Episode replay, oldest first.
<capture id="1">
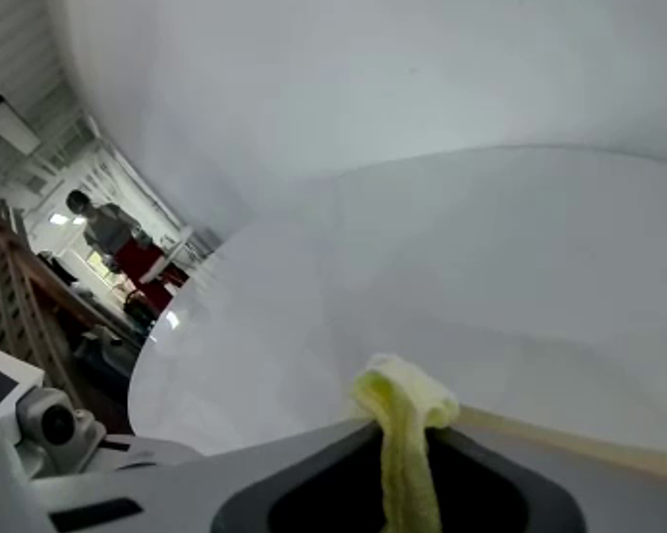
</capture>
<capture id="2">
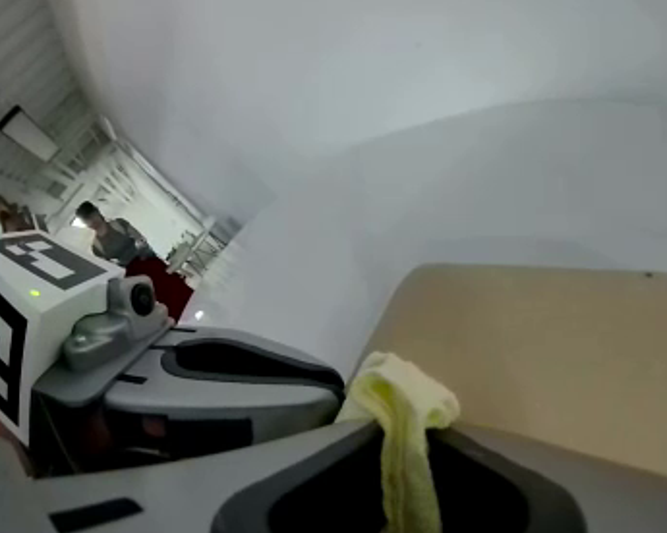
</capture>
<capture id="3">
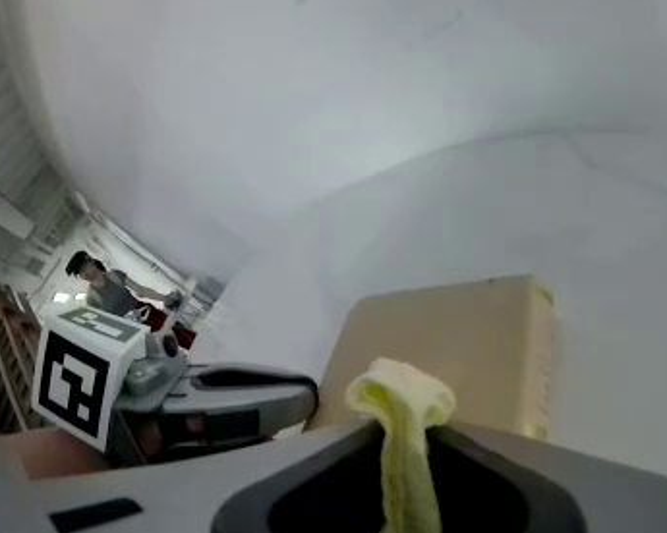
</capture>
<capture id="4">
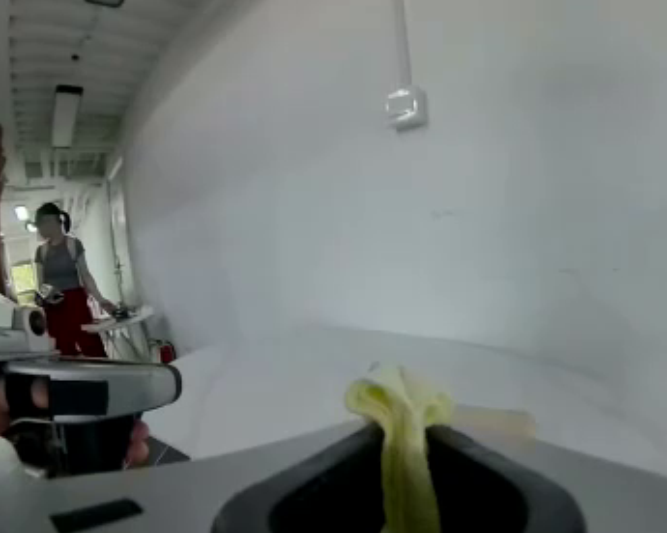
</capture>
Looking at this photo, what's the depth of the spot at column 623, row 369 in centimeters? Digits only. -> 38.8
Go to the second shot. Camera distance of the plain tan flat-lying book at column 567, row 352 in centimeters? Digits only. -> 8.4
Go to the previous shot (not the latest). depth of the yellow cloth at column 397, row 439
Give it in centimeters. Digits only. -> 8.4
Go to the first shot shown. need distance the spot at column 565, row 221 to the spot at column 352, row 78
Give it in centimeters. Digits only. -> 36.2
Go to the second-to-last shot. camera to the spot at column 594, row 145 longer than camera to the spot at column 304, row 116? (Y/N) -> N
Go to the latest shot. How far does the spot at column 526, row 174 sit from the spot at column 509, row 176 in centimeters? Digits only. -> 3.7
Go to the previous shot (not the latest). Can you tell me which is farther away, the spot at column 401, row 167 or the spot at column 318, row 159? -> spot at column 318, row 159
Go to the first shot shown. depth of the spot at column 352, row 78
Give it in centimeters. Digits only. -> 39.7
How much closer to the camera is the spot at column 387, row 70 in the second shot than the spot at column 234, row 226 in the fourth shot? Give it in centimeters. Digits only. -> 84.5
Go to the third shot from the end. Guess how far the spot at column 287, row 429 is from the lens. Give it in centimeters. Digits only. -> 12.5
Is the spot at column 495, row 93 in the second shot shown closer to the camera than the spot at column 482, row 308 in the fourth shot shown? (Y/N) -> Y
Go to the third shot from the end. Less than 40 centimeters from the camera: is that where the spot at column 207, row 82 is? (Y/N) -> N
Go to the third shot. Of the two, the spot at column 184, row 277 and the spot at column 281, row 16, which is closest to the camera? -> spot at column 281, row 16
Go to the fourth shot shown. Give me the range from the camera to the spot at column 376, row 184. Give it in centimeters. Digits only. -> 75.1
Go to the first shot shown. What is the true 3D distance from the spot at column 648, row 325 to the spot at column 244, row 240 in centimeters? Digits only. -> 67.6
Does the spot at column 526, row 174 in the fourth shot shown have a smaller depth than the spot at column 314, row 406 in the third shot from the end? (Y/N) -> N
